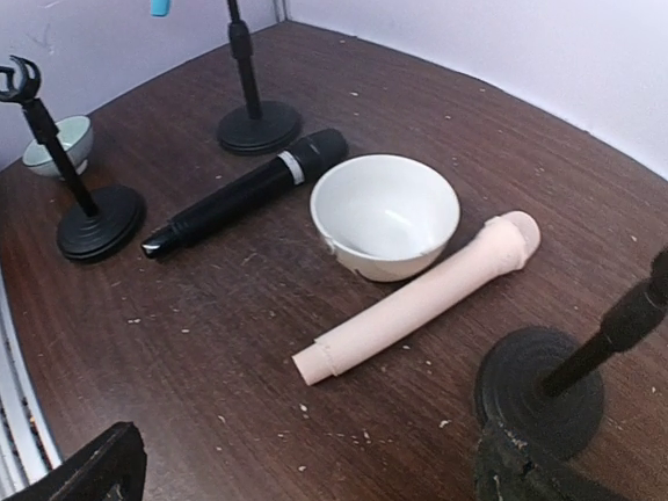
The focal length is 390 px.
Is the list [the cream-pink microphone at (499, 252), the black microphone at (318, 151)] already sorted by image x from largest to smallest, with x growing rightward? yes
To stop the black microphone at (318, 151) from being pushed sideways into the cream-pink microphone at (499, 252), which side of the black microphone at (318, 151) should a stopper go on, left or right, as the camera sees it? right
